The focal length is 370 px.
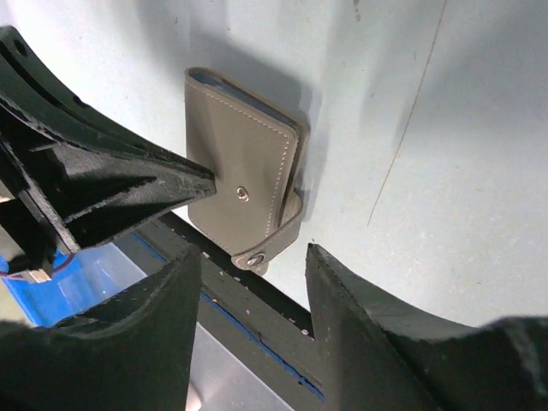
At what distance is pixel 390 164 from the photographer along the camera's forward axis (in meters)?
0.155

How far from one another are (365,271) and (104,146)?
0.143m

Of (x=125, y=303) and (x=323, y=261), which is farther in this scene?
(x=323, y=261)

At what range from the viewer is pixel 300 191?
0.198m

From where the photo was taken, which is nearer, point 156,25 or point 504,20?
point 504,20

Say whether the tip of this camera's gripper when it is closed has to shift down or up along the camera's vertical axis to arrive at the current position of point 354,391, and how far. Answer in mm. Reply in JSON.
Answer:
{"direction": "down", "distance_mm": 21}

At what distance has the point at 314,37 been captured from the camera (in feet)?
0.490

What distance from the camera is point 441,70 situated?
0.412 ft

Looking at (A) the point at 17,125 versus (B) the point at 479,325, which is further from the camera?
(B) the point at 479,325

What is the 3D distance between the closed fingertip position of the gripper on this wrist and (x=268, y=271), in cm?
11.2

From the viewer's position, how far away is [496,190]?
0.437ft

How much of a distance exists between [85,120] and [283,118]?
94mm

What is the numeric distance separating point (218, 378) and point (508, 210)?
0.405 metres

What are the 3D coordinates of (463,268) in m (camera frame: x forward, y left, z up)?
(0.156, -0.078, -0.026)

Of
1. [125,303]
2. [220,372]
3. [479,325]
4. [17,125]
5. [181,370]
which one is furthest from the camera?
[220,372]

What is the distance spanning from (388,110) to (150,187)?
122 mm

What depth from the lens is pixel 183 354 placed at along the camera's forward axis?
4.14 inches

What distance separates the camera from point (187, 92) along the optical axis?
192 mm

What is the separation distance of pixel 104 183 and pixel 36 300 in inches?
23.10

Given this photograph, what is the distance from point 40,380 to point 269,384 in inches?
13.17

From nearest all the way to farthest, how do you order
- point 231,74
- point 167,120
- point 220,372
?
point 231,74 < point 167,120 < point 220,372

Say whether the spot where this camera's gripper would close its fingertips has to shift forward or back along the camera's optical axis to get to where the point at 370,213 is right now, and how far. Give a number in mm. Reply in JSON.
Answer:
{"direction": "forward", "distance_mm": 25}

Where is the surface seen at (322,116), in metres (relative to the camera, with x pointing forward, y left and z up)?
(0.165, -0.021, 0.040)

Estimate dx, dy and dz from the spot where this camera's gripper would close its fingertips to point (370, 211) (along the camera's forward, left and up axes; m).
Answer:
(0.025, -0.053, 0.015)

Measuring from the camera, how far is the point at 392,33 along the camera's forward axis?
0.130 m

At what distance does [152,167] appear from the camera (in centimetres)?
18.2

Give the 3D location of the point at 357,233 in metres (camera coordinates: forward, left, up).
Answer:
(0.185, -0.041, -0.014)
